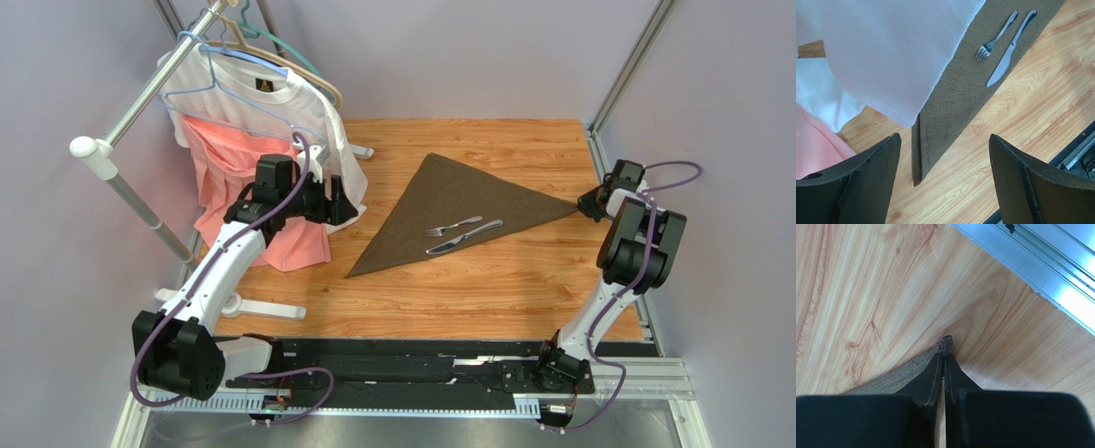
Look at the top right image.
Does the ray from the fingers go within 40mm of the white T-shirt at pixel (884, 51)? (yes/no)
no
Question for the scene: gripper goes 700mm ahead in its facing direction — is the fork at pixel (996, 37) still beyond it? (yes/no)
no
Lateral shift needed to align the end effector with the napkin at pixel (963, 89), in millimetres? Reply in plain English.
Centering the tool tip on the napkin at pixel (963, 89) calls for a sideways translation of 32mm right.
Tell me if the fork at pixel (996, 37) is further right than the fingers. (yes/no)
yes
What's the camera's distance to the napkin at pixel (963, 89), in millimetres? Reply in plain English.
Relative to the camera, the napkin at pixel (963, 89) sits at a depth of 371mm.
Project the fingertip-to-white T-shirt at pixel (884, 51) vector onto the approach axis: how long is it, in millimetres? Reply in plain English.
The forward distance from the fingertips along the approach axis to the white T-shirt at pixel (884, 51) is 13mm.
